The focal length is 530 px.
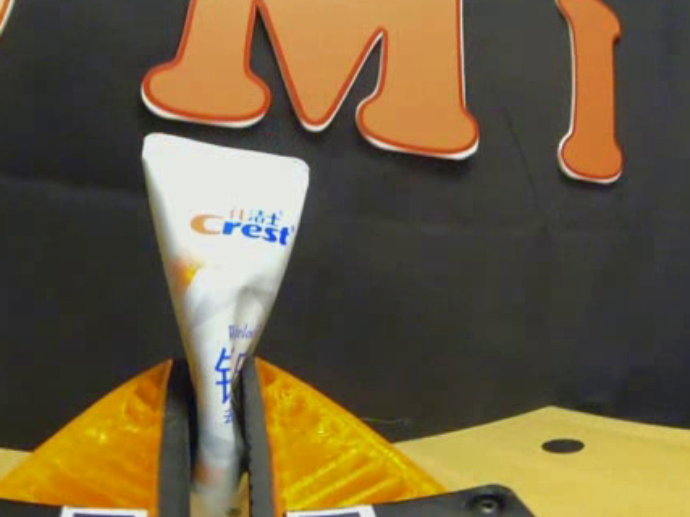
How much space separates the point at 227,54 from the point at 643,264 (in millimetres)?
738

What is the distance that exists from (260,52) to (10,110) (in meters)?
0.267

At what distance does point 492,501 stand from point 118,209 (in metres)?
0.450

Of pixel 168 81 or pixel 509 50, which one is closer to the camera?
pixel 168 81

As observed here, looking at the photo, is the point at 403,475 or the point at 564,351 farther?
the point at 564,351

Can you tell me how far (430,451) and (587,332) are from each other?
29.9cm

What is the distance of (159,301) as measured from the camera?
1.540 feet

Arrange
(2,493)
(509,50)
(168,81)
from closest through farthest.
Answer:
(2,493), (168,81), (509,50)

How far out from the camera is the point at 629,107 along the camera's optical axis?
74.4cm

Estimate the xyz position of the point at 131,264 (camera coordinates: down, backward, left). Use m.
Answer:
(0.011, -0.456, 0.197)

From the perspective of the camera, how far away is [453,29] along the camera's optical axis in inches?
23.13

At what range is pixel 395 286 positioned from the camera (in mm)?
572

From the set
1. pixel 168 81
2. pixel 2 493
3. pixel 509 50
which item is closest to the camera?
pixel 2 493

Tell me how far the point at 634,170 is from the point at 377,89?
491mm

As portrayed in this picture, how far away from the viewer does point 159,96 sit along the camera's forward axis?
44.7 cm

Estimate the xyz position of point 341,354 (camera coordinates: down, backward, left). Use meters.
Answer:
(0.118, -0.552, 0.000)

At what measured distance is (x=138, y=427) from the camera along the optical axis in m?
0.099

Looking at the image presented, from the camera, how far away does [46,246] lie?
0.421 metres

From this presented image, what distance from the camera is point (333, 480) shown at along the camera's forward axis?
0.088 m

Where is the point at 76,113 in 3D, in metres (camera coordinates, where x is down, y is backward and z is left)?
(-0.151, -0.420, 0.250)

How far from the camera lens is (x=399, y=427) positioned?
0.597 meters

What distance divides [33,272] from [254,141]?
26.3 cm

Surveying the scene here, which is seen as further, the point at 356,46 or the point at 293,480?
the point at 356,46
